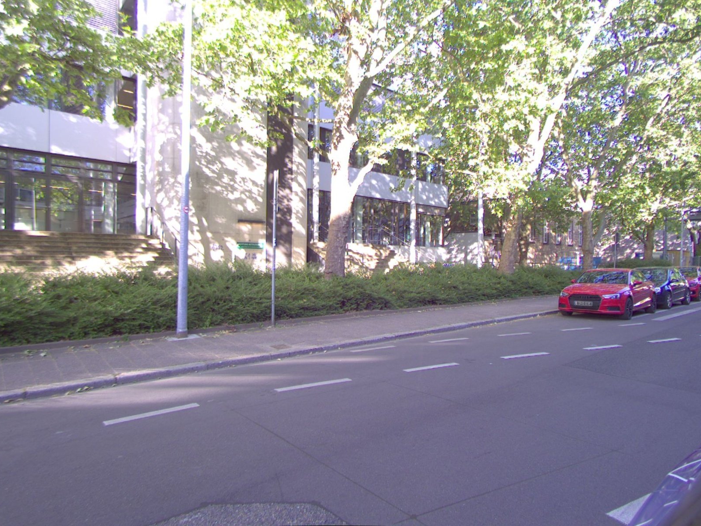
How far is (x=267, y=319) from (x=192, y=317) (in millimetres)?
1616

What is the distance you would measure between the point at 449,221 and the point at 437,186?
36.3ft

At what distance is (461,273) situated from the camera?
15469mm

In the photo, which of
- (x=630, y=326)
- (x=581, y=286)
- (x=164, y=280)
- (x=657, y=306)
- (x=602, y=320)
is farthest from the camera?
(x=657, y=306)

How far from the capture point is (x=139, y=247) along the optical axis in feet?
48.6

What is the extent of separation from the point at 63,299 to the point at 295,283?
15.8 ft

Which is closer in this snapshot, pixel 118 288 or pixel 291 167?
pixel 118 288

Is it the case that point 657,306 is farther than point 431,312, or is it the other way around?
point 657,306

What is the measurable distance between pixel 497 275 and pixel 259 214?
974 cm

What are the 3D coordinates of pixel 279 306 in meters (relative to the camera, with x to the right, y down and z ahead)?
(-1.57, 0.92, 9.55)

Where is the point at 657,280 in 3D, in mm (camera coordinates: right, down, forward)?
(10758, 596, 15717)

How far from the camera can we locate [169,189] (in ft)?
53.2

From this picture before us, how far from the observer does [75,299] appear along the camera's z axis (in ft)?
24.5

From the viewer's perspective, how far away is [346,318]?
1056cm

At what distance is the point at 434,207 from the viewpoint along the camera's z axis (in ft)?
112

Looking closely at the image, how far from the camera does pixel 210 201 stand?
16747 mm

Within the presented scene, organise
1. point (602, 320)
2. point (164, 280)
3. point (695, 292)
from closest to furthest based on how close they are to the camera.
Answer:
point (164, 280) < point (602, 320) < point (695, 292)

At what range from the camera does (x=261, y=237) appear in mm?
18285

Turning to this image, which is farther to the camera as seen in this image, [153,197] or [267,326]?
[153,197]

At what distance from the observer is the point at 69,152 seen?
17550mm

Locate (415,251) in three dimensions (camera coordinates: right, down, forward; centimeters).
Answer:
(388, -67, 2644)

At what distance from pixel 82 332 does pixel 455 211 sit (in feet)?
136

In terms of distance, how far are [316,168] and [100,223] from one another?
1007 centimetres
